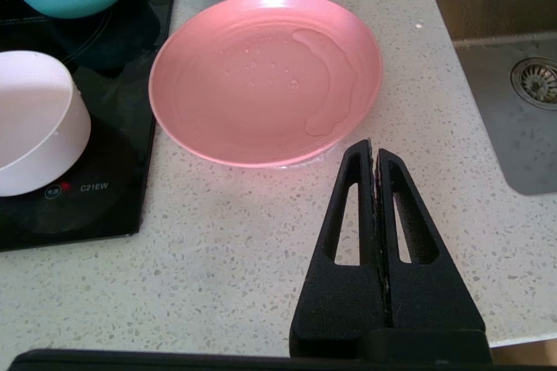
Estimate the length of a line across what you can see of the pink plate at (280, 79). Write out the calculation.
Actual size: about 20.1 cm
Edges: (149, 79), (381, 79)
Size in the image = 381 - 149 = 232 px
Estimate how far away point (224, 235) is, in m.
0.283
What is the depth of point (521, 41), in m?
0.663
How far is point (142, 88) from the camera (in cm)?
35.4
